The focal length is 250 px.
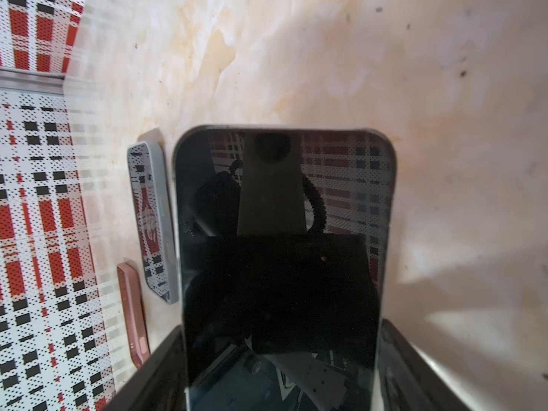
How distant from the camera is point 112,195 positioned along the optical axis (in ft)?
1.272

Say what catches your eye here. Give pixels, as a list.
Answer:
- phone (283, 227)

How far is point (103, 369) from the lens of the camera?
2.138ft

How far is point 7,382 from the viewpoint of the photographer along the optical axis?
54.0 centimetres

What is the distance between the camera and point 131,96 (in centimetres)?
27.0

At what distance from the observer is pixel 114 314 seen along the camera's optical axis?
0.504 m

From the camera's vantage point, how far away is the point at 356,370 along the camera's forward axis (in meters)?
0.086

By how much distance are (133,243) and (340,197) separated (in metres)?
0.344

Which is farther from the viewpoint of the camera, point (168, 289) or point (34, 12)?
point (34, 12)

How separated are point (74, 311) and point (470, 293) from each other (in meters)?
0.795

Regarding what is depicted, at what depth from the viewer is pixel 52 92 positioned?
0.595 meters

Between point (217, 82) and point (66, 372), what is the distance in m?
0.771

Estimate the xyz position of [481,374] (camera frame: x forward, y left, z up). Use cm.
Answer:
(8.1, -6.7, -5.1)

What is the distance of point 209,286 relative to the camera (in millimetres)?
81

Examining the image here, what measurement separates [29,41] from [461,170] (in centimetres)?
73.2

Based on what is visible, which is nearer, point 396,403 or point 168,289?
point 396,403

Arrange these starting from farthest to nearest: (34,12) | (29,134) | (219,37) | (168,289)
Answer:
(29,134) > (34,12) > (168,289) > (219,37)

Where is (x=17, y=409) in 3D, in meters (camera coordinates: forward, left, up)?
(0.548, 0.541, -0.401)
